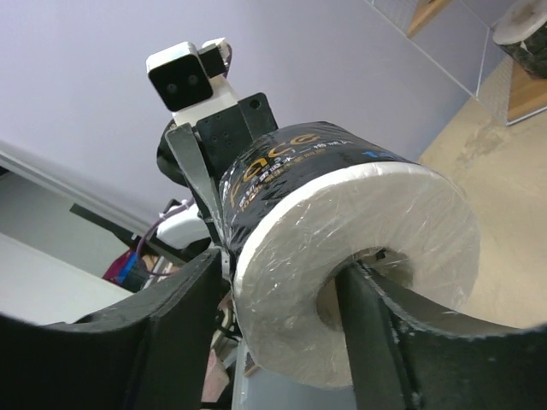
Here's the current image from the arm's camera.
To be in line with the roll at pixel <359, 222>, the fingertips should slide 1.1 in to the right.
